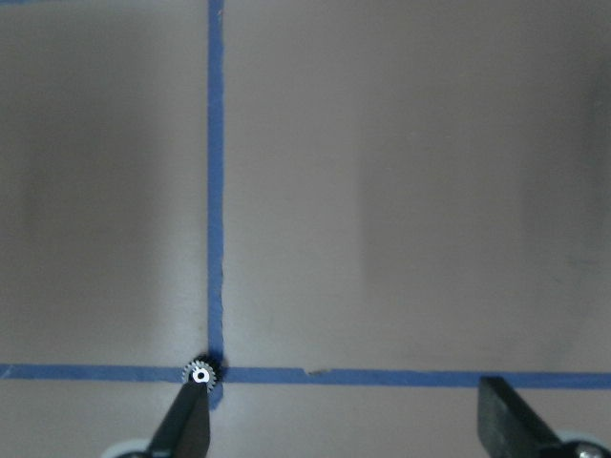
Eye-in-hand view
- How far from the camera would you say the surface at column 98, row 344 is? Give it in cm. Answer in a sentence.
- The range from the camera to the surface at column 98, row 344 is 28.1 cm.
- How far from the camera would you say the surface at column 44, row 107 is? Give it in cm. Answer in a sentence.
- The range from the camera to the surface at column 44, row 107 is 27.7 cm.
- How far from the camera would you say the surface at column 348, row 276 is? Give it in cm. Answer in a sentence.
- The range from the camera to the surface at column 348, row 276 is 26.5 cm.
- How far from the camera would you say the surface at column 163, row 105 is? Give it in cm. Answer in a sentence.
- The range from the camera to the surface at column 163, row 105 is 27.0 cm.
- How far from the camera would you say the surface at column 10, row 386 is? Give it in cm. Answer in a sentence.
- The range from the camera to the surface at column 10, row 386 is 28.7 cm.
